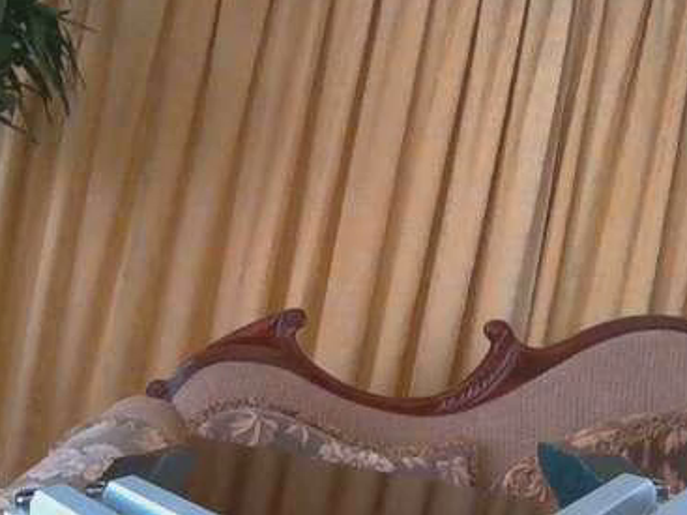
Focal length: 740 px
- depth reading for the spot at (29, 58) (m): 2.02
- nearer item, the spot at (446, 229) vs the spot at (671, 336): spot at (671, 336)
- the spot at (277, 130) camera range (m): 2.50
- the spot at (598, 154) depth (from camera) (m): 2.59
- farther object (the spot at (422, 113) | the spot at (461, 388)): spot at (422, 113)
